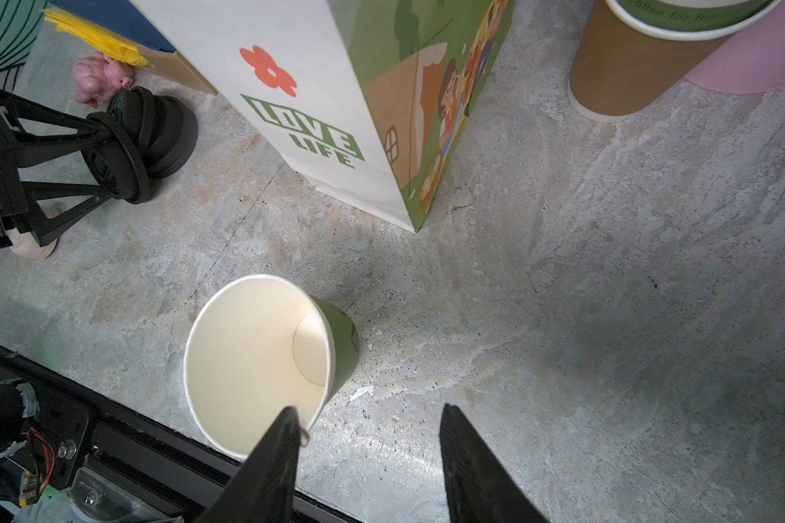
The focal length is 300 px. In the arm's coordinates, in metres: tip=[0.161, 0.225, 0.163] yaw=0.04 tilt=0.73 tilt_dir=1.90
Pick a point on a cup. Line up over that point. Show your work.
Cup: pixel (235, 367)
Spot straight below the gripper: (414, 363)
Error right in the picture: about -0.108 m
Error up in the picture: about 0.002 m
Picture right, in the arm's axes = (cos(yaw), sin(yaw)) = (cos(0.04), sin(0.04)) = (0.999, 0.040)
Picture up, in the arm's axes = (-sin(yaw), cos(yaw)) = (-0.040, 0.999)
Move = error right * picture right + error up * picture up = -0.108 * (0.999, 0.040) + 0.002 * (-0.040, 0.999) = (-0.108, -0.002) m
Target = tip + move = (0.161, 0.225) + (-0.108, -0.002) = (0.053, 0.223) m
Length of the move = sqrt((-0.108)^2 + (-0.002)^2) = 0.108 m
Already lined up (within 0.02 m)? 0.108 >= 0.02, so no
